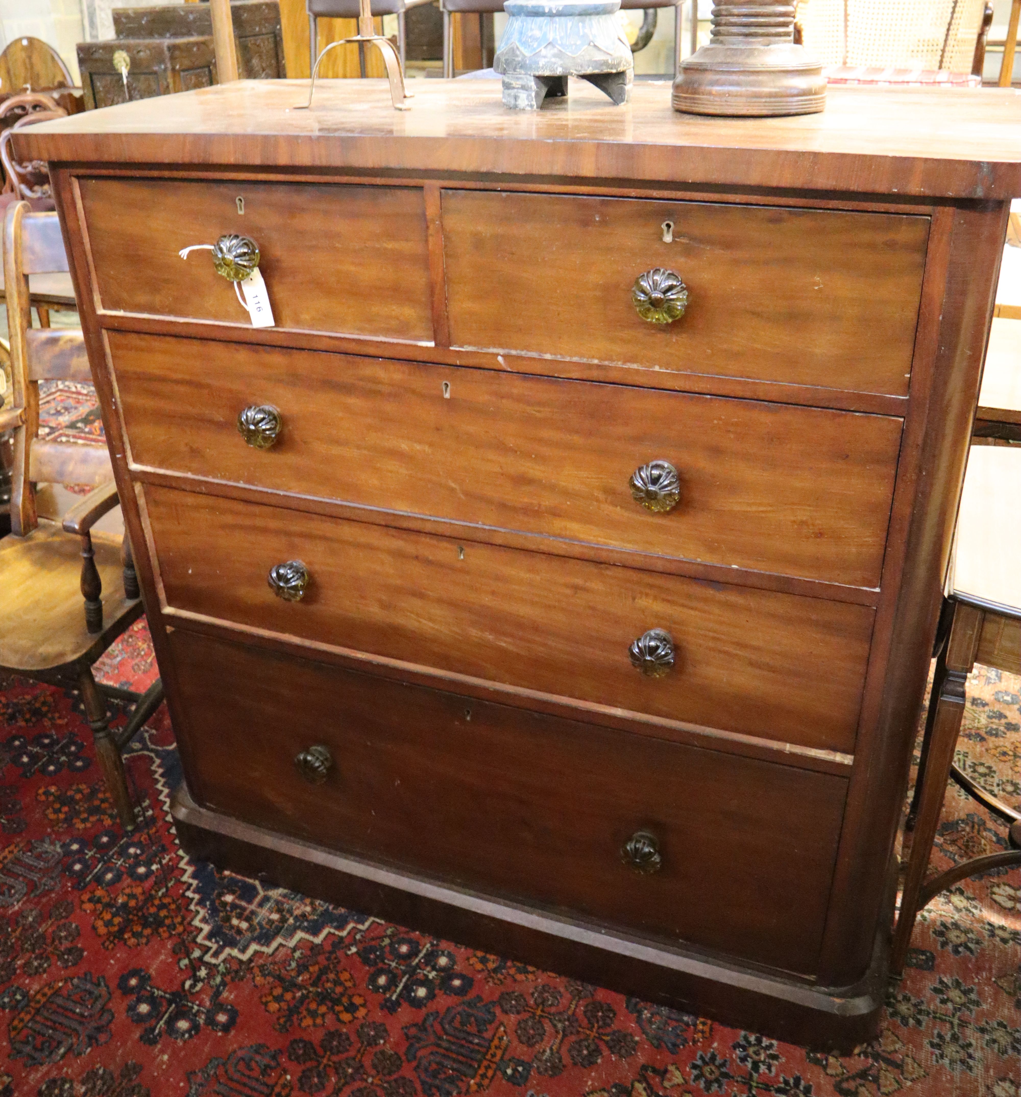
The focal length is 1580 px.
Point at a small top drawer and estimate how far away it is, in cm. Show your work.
Location: (723, 269)
Edge pixels: (446, 266), (917, 305)
Apparent span = √((917 - 446)² + (305 - 266)²) = 473 px
Actual span ≈ 48.5 cm
Depth = focal length · actual span / apparent span = 1580 · 48.5 / 473 = 162.0 cm
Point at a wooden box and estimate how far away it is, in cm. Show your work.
Location: (144, 68)
Edge pixels: (81, 76), (215, 59)
Apparent span = √((215 - 81)² + (76 - 59)²) = 135 px
Actual span ≈ 40.6 cm
Depth = focal length · actual span / apparent span = 1580 · 40.6 / 135 = 475.2 cm
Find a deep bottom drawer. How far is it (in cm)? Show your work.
Location: (514, 800)
Edge pixels: (174, 707), (827, 882)
Apparent span = √((827 - 174)² + (882 - 707)²) = 676 px
Actual span ≈ 86.7 cm
Depth = focal length · actual span / apparent span = 1580 · 86.7 / 676 = 202.6 cm
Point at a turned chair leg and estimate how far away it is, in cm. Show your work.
Location: (937, 767)
Edge pixels: (894, 974), (970, 606)
Apparent span = √((970 - 894)² + (974 - 606)²) = 376 px
Actual span ≈ 43.7 cm
Depth = focal length · actual span / apparent span = 1580 · 43.7 / 376 = 183.6 cm
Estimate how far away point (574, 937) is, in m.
2.068
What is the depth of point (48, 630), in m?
2.267
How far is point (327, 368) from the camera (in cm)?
183.1
